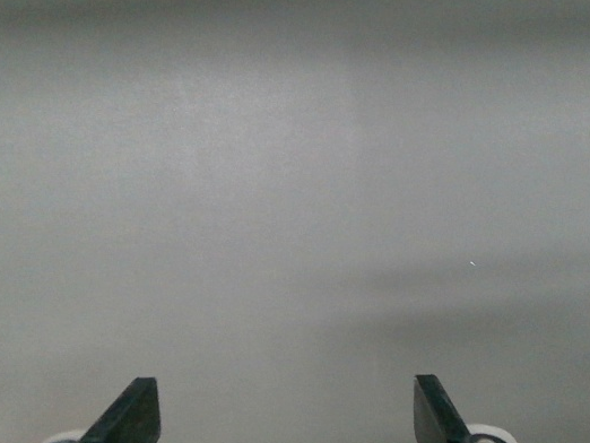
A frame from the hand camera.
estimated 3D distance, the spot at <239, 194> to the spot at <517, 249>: 14 inches
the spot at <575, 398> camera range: 22 inches
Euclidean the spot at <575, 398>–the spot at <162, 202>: 24 inches
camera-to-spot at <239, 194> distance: 22 inches
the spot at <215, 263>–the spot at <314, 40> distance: 12 inches
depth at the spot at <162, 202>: 22 inches
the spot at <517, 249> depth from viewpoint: 22 inches
